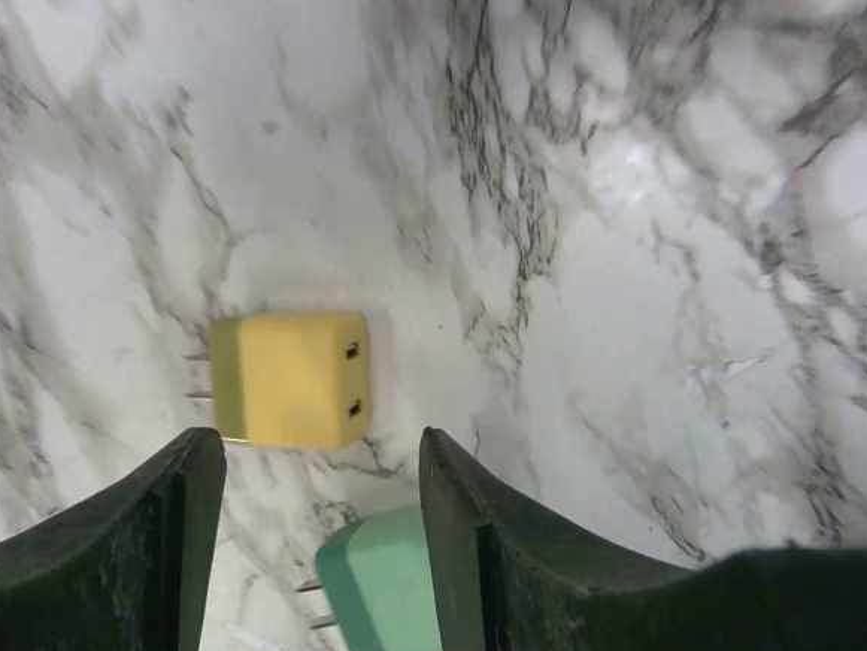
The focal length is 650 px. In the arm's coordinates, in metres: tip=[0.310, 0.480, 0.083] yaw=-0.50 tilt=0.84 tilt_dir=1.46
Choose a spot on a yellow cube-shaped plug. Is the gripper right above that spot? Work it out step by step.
Yellow cube-shaped plug: at (291, 393)
Spot straight below the gripper: (402, 398)
Gap right in the picture ≈ -0.027 m
Gap up in the picture ≈ 0.005 m
Picture right, in the arm's axes = (cos(yaw), sin(yaw)) = (cos(-0.50), sin(-0.50)) = (0.878, -0.479)
Picture up, in the arm's axes = (-sin(yaw), cos(yaw)) = (0.479, 0.878)
Move = gap right × picture right + gap up × picture up = -0.027 × (0.878, -0.479) + 0.005 × (0.479, 0.878) = (-0.021, 0.017) m
Goal = tip + move = (0.310, 0.480) + (-0.021, 0.017) = (0.289, 0.497) m
Length of the move = √((-0.021)² + 0.017²) = 0.027 m
Lined up (within 0.02 m)? 0.027 ≥ 0.02, so no
